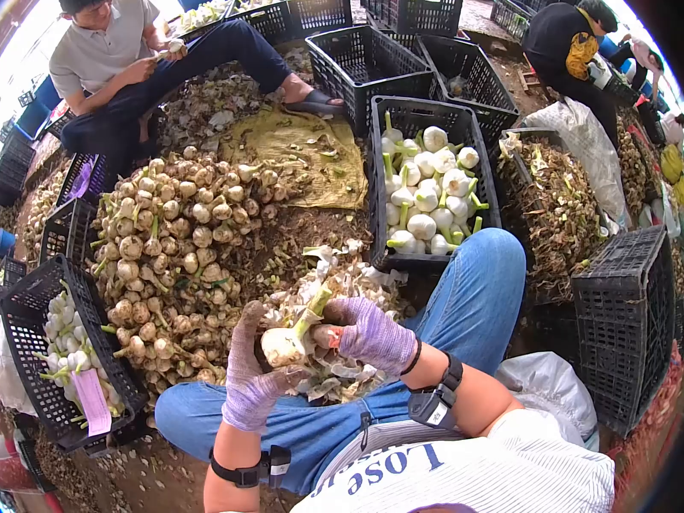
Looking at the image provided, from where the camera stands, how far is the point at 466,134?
2.169 feet

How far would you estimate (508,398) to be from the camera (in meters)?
0.25

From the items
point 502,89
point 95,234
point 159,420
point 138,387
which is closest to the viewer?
point 159,420

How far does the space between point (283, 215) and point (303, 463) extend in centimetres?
67.7

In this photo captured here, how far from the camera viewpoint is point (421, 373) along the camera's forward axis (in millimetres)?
260

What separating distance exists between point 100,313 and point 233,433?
2.118 feet

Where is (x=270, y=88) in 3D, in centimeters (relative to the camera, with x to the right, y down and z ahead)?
(-27.9, -70.9, 90.7)

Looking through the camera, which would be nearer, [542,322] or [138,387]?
[138,387]

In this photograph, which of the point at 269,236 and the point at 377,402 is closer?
the point at 377,402

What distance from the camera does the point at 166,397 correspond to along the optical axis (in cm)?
35.1

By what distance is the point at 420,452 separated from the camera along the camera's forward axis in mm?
204

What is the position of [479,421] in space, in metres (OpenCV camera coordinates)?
(0.181, 0.205, 0.251)

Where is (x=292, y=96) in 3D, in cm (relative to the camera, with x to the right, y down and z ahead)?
(-17.9, -62.4, 86.9)

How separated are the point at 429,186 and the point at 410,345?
431 millimetres

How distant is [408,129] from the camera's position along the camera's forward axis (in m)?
0.72

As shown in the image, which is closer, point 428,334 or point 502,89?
point 428,334

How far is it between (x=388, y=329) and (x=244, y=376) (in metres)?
0.16

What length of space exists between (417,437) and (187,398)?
391mm

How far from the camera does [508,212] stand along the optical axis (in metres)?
0.65

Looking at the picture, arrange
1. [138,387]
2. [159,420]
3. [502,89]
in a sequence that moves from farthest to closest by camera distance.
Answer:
1. [502,89]
2. [138,387]
3. [159,420]

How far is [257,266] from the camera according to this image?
754 mm

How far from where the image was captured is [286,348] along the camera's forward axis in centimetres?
25.6

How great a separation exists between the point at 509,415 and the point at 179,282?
2.619 feet
